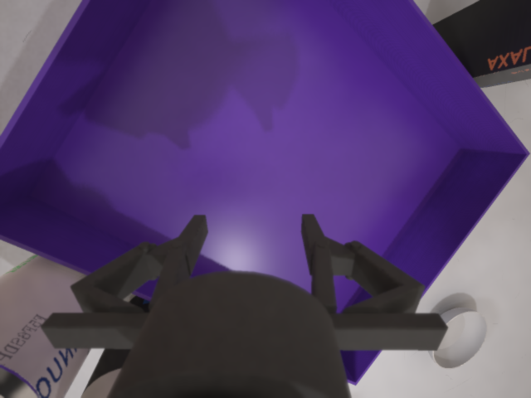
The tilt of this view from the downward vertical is 19 deg.
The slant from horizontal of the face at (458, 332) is 1 deg.
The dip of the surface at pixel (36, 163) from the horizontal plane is 90 deg.
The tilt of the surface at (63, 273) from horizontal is 90 deg.
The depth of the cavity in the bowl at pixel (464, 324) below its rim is 0.018 meters.
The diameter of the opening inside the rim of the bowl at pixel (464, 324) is 0.081 meters.
